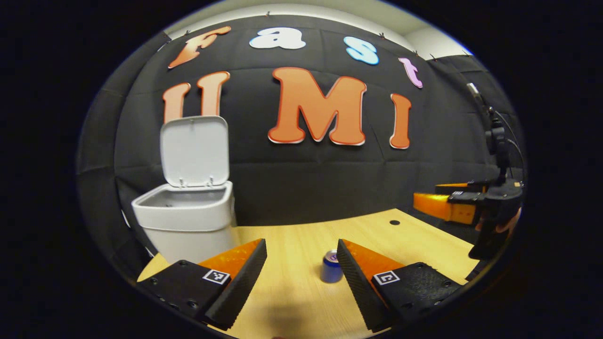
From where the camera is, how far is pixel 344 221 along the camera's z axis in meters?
0.62

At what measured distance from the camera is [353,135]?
0.52 metres

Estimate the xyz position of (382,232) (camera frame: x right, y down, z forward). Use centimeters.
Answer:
(32.0, 27.0, 48.6)

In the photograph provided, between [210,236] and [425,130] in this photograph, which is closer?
[210,236]

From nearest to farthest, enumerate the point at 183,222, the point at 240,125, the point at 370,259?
the point at 370,259, the point at 183,222, the point at 240,125

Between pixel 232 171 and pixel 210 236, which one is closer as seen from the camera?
pixel 210 236

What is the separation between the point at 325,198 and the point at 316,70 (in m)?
0.57

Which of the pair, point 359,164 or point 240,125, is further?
point 359,164

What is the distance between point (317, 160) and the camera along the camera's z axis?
0.54 metres

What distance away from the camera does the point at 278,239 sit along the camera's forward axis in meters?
0.51

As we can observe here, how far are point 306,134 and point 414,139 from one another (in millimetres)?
550

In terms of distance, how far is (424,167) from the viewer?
2.100 feet

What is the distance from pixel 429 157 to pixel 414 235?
52.9cm

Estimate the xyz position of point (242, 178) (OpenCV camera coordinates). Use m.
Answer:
(-0.207, 0.026, 0.504)

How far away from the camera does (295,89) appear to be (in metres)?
0.45

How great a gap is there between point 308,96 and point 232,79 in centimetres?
29.4

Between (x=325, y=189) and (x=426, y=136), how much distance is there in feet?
2.20

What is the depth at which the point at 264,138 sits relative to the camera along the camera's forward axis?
1.593 feet

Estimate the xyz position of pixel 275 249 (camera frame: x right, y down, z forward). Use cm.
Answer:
(-8.7, 30.2, 45.4)

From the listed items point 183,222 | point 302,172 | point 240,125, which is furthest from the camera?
point 302,172

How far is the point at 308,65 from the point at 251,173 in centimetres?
51.4

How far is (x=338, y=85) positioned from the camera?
1.511 feet

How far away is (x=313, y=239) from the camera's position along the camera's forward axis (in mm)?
509
